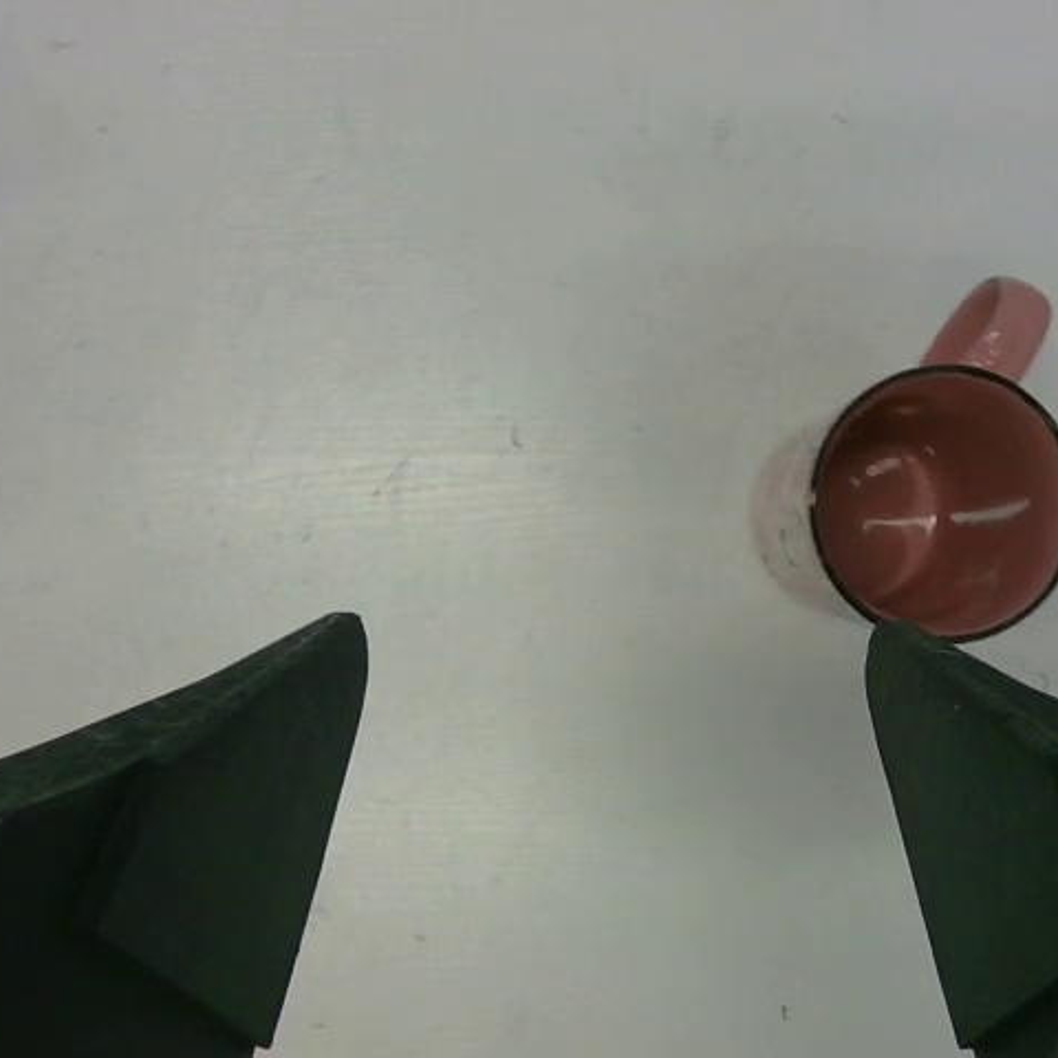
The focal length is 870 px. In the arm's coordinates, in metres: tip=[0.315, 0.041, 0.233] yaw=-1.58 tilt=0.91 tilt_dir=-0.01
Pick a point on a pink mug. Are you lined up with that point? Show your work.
Pink mug: at (924, 508)
Spot straight below the gripper: (618, 590)
Error right in the picture ~ 0.134 m
Error up in the picture ~ 0.037 m
Picture right, in the arm's axes = (cos(yaw), sin(yaw)) = (cos(-1.58), sin(-1.58)) = (-0.009, -1.000)
Picture up, in the arm's axes = (-sin(yaw), cos(yaw)) = (1.000, -0.009)
Move = error right * picture right + error up * picture up = 0.134 * (-0.009, -1.000) + 0.037 * (1.000, -0.009) = (0.036, -0.134) m
Target = tip + move = (0.315, 0.041) + (0.036, -0.134) = (0.351, -0.093) m
Distance to move = sqrt(0.036**2 + (-0.134)**2) = 0.139 m
Lined up (within 0.02 m)? 0.139 >= 0.02, so no
